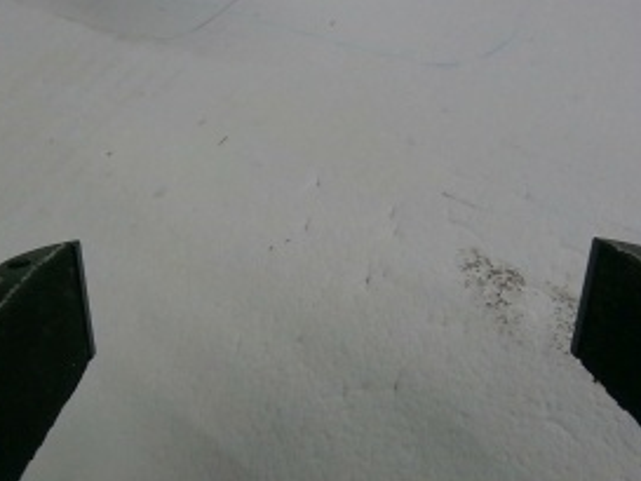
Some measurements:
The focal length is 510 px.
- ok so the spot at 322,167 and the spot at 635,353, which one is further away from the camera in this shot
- The spot at 322,167.
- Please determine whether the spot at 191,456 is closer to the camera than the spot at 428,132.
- Yes.
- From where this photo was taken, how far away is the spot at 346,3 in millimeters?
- 246 mm.
